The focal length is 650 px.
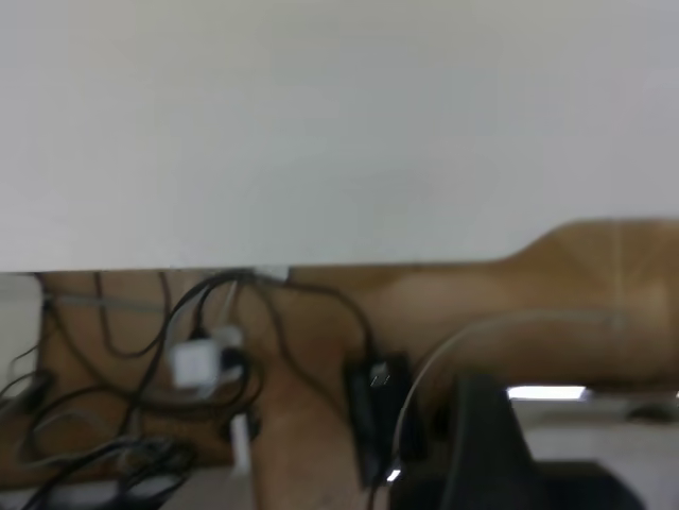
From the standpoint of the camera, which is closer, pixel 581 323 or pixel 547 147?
pixel 547 147

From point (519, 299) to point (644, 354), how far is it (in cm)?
21.4

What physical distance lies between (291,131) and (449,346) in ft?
2.233

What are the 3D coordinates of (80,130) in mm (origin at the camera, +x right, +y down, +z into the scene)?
(-181, -90, 446)

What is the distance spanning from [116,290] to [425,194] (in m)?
0.771

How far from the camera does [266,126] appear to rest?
1.454 feet

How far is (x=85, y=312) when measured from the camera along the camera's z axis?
1.071 metres

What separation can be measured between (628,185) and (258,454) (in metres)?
0.782

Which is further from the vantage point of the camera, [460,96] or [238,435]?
[238,435]

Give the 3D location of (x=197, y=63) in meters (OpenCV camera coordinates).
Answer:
(-0.101, -0.136, 0.445)

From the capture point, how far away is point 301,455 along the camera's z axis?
1.046 metres

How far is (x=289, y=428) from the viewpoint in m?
1.049

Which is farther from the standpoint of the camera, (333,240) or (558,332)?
(558,332)

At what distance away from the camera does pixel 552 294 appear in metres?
1.051

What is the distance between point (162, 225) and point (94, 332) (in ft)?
2.299

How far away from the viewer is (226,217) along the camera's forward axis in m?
0.443

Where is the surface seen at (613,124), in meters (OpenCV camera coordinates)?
(0.177, -0.091, 0.436)

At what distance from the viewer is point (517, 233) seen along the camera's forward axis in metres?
0.438

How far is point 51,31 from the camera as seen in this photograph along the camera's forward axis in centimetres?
44.8

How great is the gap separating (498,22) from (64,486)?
0.983 metres

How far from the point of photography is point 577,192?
1.433ft
